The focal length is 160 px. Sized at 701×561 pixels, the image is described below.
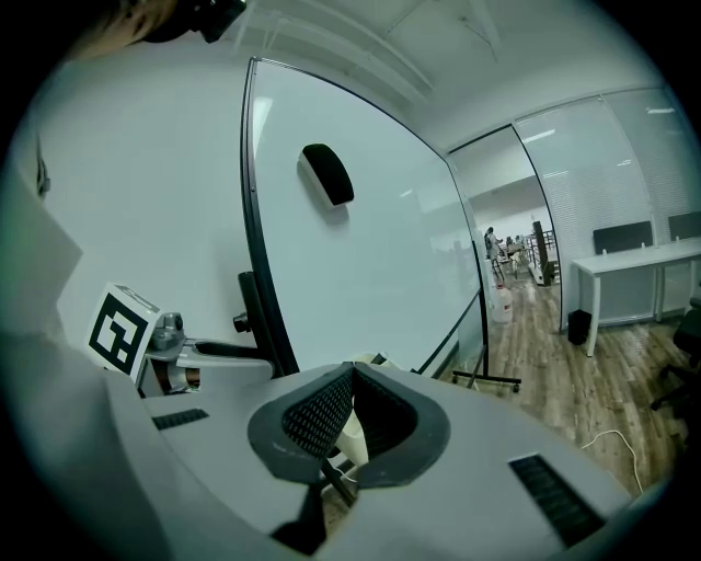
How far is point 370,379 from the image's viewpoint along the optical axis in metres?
0.084

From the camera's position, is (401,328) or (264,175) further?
(401,328)

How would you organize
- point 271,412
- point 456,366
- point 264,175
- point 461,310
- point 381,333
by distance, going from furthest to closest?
point 456,366 → point 461,310 → point 381,333 → point 264,175 → point 271,412

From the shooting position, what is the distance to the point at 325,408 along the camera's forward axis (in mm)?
74

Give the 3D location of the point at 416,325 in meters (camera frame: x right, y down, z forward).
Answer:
(0.169, 0.123, 0.406)

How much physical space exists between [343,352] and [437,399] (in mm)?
219

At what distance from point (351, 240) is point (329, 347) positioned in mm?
190

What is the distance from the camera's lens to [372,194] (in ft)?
1.164

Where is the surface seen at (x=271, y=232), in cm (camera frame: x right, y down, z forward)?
(-11.2, -6.4, 21.2)

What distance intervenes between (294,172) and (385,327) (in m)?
0.334

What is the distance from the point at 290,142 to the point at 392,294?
0.362 m

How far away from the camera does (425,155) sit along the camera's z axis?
67.1cm

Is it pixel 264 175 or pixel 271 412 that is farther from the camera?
pixel 264 175

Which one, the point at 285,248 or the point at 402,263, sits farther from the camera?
the point at 402,263

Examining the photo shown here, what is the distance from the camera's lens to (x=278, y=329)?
7.82 inches

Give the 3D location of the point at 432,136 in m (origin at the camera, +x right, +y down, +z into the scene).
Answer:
(1.032, -1.838, 1.617)

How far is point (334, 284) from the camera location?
0.882 ft

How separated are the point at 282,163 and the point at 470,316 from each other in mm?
1704

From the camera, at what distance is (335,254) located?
0.275 metres

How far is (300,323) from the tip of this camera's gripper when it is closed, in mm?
136

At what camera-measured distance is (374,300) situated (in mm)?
320

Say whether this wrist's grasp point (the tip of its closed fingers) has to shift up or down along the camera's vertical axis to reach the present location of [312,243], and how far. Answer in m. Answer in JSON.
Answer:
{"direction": "up", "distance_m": 0.108}

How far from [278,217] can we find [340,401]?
9.17 inches

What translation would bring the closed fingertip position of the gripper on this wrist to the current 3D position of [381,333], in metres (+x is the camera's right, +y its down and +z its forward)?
(0.067, 0.058, 0.216)

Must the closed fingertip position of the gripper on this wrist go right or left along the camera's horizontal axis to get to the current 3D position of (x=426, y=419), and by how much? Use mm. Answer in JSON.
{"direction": "right", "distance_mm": 36}

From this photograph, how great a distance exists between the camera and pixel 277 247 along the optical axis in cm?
21.7

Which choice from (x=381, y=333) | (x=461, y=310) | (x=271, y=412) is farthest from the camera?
(x=461, y=310)
